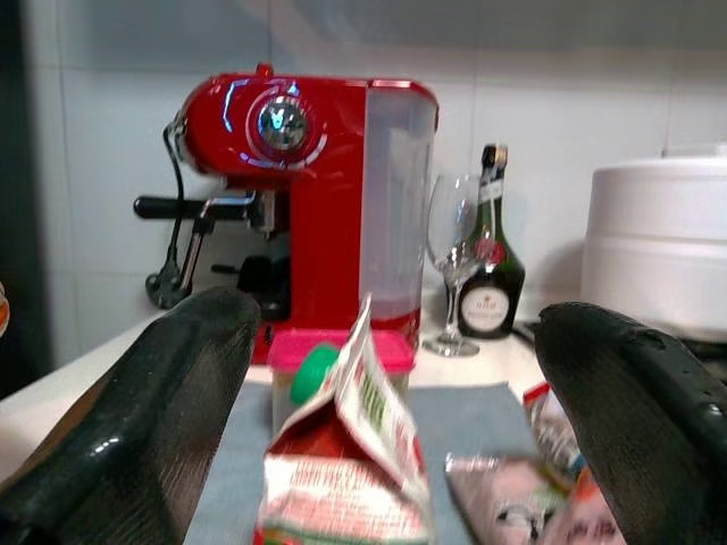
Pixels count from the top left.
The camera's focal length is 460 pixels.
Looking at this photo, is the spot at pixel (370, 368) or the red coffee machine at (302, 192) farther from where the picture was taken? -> the red coffee machine at (302, 192)
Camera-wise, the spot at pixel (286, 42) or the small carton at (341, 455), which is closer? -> the small carton at (341, 455)
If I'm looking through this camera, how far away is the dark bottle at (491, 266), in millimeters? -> 543 mm
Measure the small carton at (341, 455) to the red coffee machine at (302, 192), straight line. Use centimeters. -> 30.5 cm
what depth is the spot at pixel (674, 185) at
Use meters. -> 0.430 m
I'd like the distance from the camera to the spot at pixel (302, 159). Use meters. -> 0.422 m
